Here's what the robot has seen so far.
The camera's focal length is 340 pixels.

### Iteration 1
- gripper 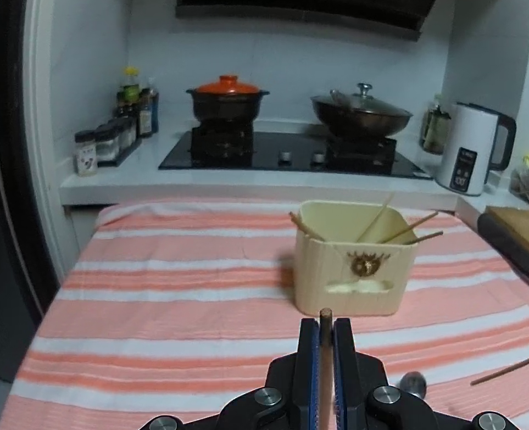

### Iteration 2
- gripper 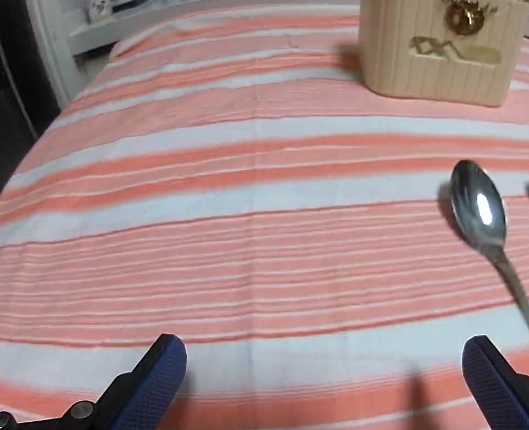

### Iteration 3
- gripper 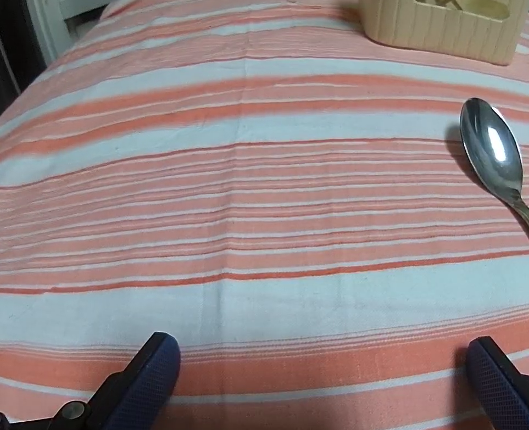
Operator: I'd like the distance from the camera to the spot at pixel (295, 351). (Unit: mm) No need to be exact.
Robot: about 108 millimetres
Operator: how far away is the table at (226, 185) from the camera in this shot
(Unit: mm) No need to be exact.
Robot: about 162 millimetres
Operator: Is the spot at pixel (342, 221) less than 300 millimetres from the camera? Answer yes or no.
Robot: yes
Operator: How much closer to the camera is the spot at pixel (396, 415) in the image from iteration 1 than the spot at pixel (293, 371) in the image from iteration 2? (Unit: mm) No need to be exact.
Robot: 82 millimetres
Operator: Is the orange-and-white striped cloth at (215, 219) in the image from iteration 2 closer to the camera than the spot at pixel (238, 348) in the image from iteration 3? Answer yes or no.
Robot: no
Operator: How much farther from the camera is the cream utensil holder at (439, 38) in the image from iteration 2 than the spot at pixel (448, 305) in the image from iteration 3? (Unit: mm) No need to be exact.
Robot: 139 millimetres
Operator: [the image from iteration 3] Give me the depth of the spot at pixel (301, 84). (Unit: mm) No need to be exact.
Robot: about 221 millimetres
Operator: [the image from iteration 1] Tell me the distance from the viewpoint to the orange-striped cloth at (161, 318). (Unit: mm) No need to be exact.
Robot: about 448 millimetres
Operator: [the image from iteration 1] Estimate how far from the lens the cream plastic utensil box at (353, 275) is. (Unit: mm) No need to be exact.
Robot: about 432 millimetres
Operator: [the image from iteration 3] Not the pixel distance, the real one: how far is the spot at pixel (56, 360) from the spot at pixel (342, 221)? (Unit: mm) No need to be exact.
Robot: about 137 millimetres
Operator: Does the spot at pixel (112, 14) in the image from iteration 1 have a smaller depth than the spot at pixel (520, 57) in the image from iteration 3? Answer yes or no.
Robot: no
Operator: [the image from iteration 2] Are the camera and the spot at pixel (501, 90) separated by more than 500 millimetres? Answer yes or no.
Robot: no
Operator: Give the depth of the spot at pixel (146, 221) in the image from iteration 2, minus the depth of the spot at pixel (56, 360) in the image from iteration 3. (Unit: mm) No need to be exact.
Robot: 108 millimetres
